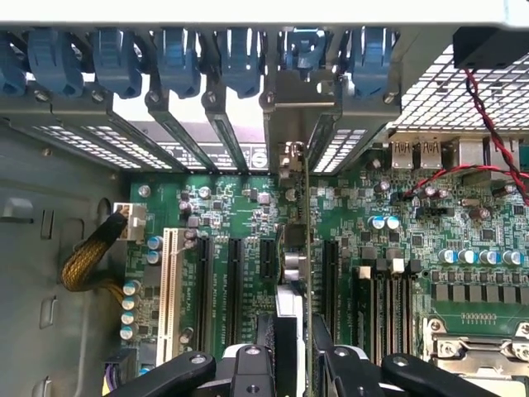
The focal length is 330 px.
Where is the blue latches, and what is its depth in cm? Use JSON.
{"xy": [240, 58], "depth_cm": 9.9}
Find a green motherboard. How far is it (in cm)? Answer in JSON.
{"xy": [249, 208], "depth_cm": 21.9}
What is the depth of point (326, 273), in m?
0.208
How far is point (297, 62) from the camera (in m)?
0.108
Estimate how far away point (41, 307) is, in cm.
15.2
